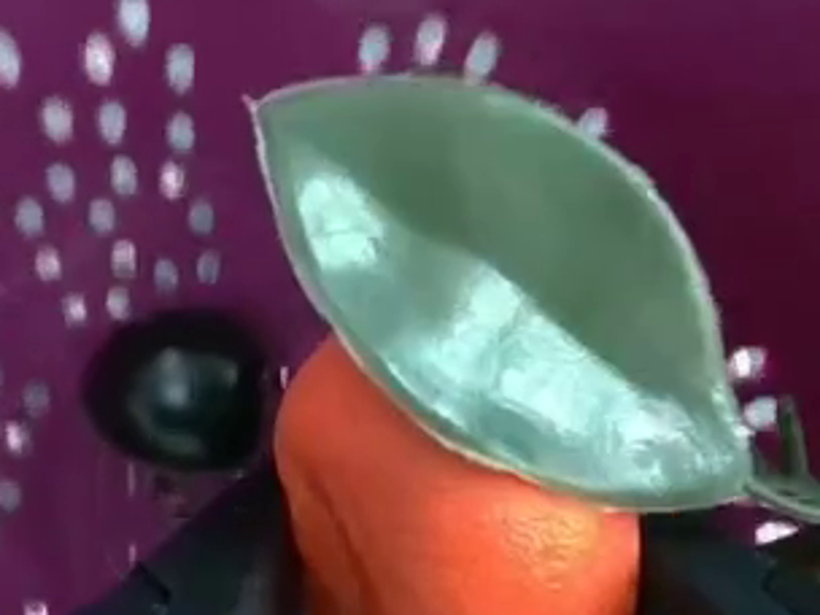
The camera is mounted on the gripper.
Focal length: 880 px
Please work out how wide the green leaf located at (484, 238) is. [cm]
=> approximately 3.1 centimeters
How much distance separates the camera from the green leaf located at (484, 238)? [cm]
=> approximately 7.5 centimeters
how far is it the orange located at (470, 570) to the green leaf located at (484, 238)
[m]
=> approximately 0.029 meters
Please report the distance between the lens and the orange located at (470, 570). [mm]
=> approximately 78 millimeters
